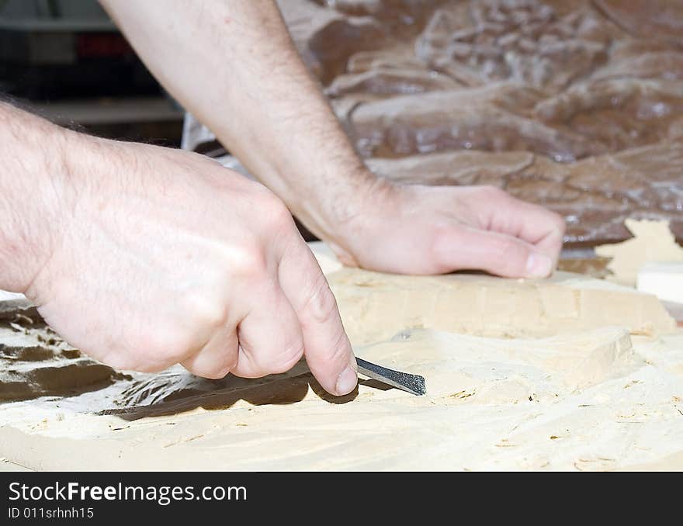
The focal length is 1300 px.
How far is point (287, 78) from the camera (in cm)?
74.7
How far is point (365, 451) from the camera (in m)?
0.510
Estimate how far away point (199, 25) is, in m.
0.725
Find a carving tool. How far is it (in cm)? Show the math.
Location: (392, 377)
Edges: (355, 360), (426, 389)
Span in pixels = sqrt((426 - 355)^2 + (389 - 360)^2) = 77 px
Physical span: about 3.3 cm
Depth = focal length * physical span / span in pixels = 1300 * 3.3 / 77 = 55.7 cm
